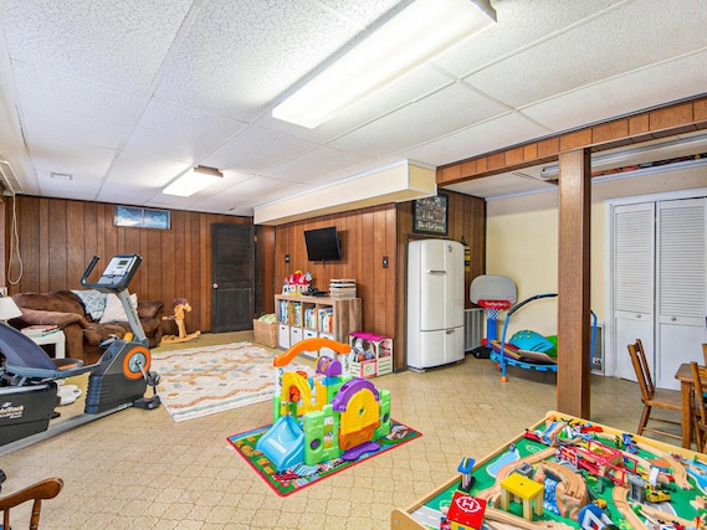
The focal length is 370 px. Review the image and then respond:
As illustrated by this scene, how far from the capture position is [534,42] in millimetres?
1860

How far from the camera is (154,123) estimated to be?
2.78m

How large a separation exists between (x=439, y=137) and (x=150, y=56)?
2198 mm

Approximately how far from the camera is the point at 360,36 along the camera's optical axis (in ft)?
5.80

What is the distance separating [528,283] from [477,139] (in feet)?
9.80

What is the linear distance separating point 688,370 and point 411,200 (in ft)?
10.1

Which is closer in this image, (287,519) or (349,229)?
(287,519)

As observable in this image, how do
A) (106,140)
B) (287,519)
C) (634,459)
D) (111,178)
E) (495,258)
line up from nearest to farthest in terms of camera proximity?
(634,459)
(287,519)
(106,140)
(111,178)
(495,258)

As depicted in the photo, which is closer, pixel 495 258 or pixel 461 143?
pixel 461 143

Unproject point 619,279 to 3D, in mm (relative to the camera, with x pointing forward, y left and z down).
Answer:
(4570, -3209, 181)

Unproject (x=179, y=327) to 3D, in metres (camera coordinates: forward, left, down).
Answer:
(6.45, 3.08, 1.10)

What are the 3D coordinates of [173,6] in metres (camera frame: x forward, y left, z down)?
(1.52, 0.75, -1.08)

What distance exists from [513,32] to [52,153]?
4.04m

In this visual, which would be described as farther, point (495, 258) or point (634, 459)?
point (495, 258)

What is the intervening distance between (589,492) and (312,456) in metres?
1.61

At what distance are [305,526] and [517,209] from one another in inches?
201

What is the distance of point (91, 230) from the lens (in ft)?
19.8

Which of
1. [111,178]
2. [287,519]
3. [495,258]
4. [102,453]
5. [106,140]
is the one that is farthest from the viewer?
[495,258]

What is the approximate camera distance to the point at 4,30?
5.41ft

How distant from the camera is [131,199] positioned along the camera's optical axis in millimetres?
5888

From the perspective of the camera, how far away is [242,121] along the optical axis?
9.11 ft

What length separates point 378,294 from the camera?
489 cm

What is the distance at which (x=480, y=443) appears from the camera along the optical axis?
2779 mm
